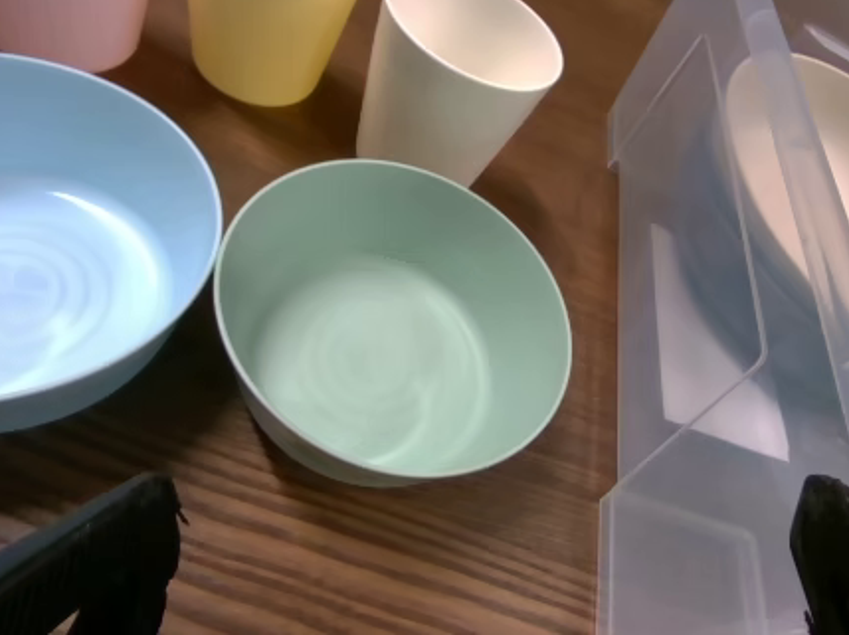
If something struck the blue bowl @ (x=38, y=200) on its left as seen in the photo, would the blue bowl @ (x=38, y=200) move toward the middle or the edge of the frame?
The middle
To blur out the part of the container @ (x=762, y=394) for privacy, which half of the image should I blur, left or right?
Right
